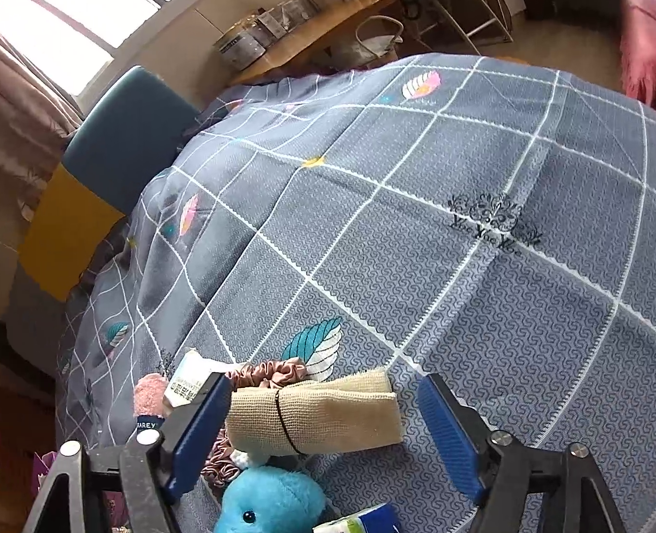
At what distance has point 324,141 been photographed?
343 millimetres

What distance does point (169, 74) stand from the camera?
0.837 meters

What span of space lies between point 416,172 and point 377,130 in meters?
0.092

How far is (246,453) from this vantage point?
16.5cm

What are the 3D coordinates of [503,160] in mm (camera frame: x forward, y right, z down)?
(199, 140, -89)

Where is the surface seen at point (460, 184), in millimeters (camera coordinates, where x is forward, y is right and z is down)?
(213, 104, -67)

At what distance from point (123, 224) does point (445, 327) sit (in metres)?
0.875

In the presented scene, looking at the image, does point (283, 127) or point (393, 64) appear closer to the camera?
point (393, 64)

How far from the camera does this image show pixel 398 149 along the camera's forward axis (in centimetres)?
27.1

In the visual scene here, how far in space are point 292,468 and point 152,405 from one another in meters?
0.184

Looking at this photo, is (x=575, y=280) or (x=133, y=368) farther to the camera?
(x=133, y=368)

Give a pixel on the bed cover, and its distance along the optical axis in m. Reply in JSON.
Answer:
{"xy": [471, 199], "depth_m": 0.202}

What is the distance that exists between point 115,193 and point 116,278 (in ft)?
0.912

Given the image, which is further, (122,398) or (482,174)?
(122,398)

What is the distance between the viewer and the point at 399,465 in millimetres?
143

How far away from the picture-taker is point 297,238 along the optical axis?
288 millimetres

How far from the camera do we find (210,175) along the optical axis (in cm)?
41.0

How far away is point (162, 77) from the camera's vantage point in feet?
2.716
